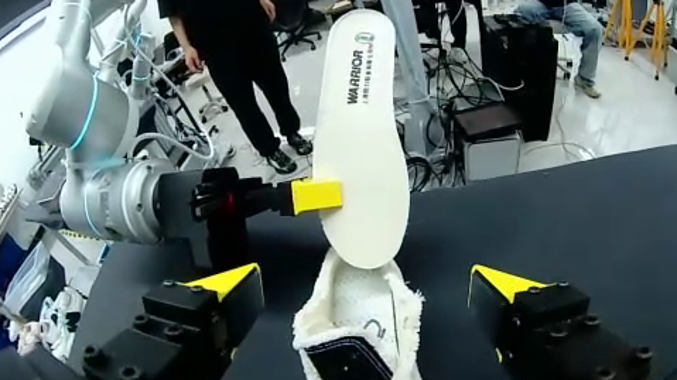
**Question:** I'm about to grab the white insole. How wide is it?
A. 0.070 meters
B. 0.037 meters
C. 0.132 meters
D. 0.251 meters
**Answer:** A

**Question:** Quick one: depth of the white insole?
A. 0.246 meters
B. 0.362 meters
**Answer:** A

